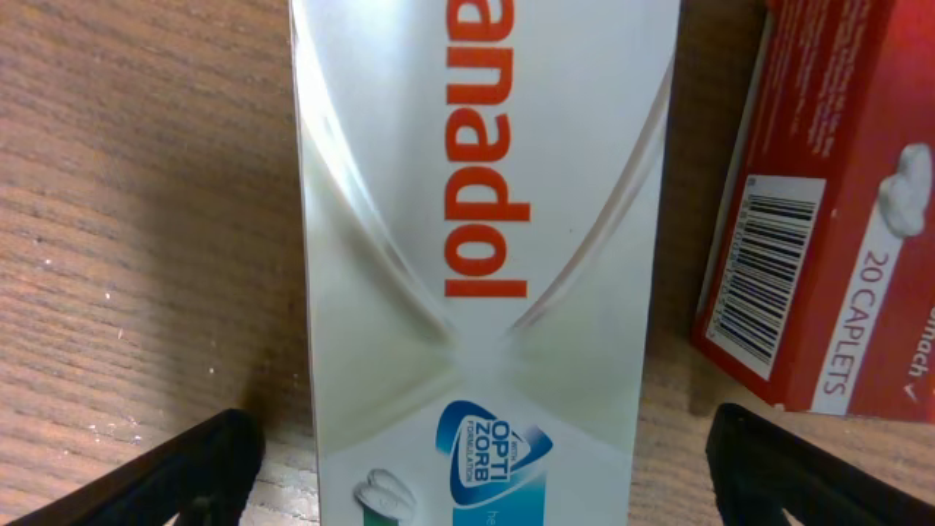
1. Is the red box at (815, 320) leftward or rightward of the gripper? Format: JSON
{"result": "right"}
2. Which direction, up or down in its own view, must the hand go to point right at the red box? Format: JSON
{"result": "up"}
